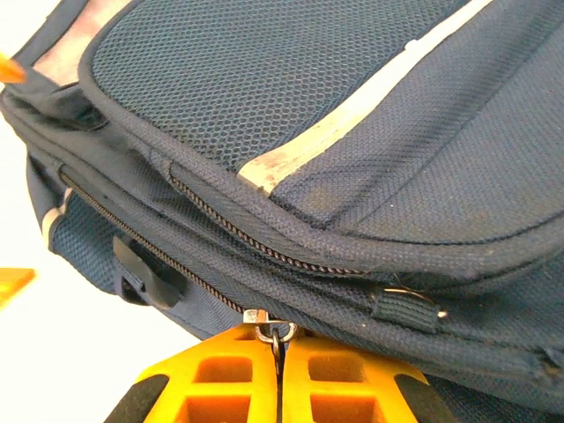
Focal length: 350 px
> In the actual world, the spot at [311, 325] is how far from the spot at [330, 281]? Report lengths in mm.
approximately 10 mm
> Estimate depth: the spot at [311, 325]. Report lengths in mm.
approximately 74 mm
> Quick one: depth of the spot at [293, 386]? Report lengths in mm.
approximately 60 mm
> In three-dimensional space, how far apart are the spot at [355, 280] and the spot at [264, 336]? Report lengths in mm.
approximately 25 mm
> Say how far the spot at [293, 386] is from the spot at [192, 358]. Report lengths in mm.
approximately 22 mm
